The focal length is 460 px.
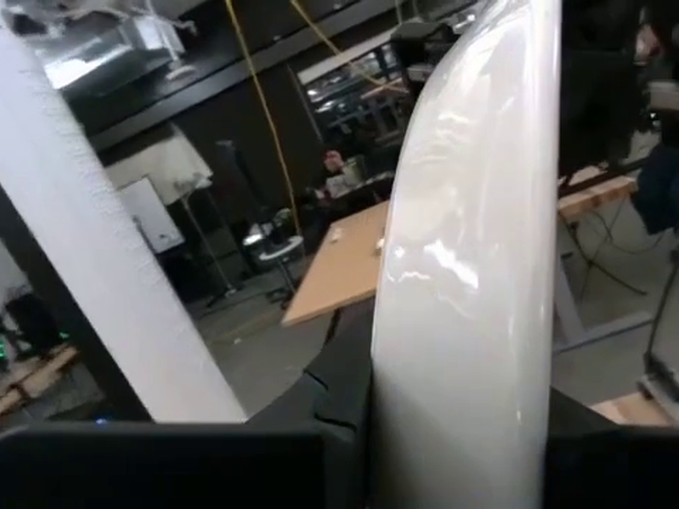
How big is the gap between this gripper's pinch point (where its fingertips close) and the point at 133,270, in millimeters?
670

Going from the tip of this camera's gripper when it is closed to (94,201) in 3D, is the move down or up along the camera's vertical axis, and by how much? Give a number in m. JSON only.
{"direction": "up", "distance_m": 0.095}

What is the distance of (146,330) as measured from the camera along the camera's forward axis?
0.700 meters

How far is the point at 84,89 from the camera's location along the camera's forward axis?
4.565 meters

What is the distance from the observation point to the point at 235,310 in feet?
17.076

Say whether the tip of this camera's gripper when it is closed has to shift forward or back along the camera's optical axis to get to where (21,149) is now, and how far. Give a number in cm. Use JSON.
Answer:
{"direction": "forward", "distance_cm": 48.7}

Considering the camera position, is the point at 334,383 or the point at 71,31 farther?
the point at 71,31

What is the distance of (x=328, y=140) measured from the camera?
4489mm

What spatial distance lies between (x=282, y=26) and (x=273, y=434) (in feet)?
15.967

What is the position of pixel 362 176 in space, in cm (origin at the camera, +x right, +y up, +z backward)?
(22.7, 74.6, -436.5)

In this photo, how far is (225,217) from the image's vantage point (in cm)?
495.3

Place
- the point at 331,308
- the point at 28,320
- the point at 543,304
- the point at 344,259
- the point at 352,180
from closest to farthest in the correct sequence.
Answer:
the point at 543,304 < the point at 331,308 < the point at 344,259 < the point at 28,320 < the point at 352,180

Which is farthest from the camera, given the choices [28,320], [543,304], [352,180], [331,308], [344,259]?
[352,180]

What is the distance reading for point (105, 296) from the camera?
0.666 m

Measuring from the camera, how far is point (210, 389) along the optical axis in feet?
2.527

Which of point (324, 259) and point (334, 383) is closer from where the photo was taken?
point (334, 383)

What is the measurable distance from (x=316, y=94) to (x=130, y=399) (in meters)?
4.116

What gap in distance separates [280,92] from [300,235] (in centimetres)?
145.0

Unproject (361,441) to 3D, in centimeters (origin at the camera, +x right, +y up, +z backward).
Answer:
(0.3, -2.5, -6.2)

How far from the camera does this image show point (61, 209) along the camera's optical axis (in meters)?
0.628

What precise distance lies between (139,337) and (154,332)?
0.075 ft

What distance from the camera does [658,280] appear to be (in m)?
2.312

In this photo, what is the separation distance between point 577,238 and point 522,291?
303.2 centimetres

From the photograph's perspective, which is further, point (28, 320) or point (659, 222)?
point (28, 320)

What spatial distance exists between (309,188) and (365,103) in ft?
3.199

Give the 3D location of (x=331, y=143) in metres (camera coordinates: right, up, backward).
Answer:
(-0.071, 1.085, -4.501)

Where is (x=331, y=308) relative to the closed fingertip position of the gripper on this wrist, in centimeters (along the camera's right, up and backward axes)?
(-4.7, -21.4, -186.5)
